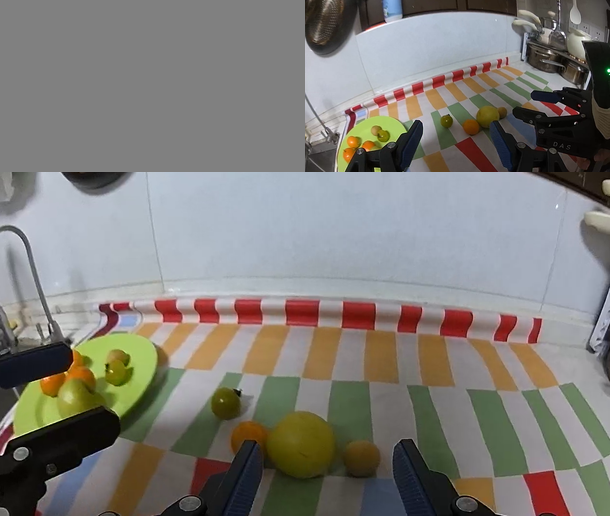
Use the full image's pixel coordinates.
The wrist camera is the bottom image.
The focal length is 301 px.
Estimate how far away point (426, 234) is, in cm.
33.8
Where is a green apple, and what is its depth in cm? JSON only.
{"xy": [72, 398], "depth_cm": 21.1}
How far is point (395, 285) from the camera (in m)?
0.38
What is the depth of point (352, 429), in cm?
25.7
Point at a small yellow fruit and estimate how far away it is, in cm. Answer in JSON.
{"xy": [361, 456], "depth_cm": 21.1}
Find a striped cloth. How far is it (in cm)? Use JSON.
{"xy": [372, 366], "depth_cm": 33.1}
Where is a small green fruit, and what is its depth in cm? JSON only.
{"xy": [226, 402], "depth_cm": 25.6}
